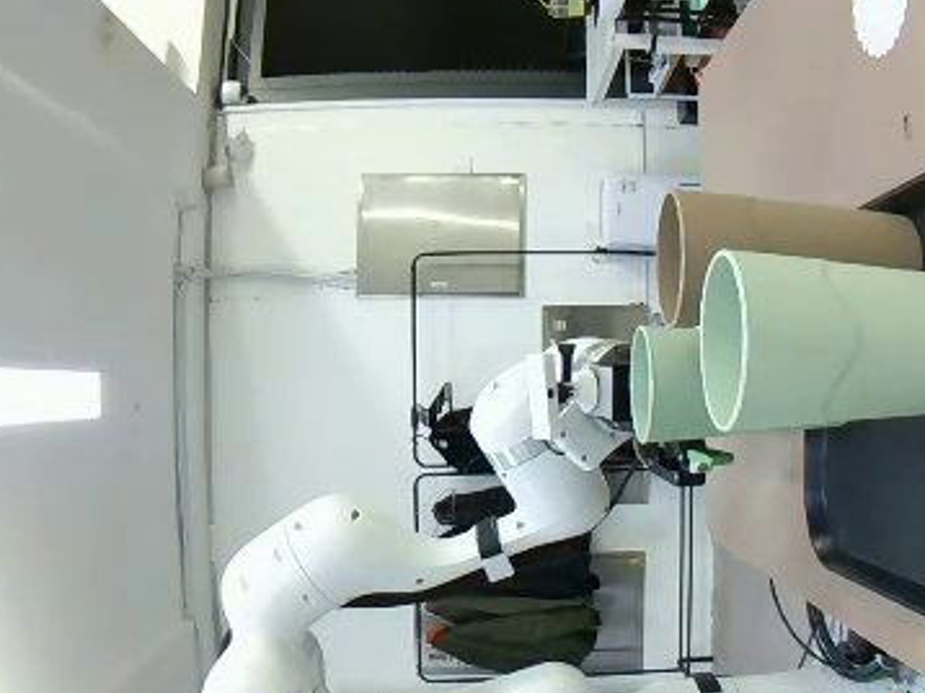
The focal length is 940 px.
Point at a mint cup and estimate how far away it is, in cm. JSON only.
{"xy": [812, 345], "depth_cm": 39.9}
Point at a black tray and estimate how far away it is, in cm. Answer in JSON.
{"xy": [921, 505], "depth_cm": 55.6}
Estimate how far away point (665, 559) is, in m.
4.201
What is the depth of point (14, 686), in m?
2.572
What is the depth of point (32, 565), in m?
2.778
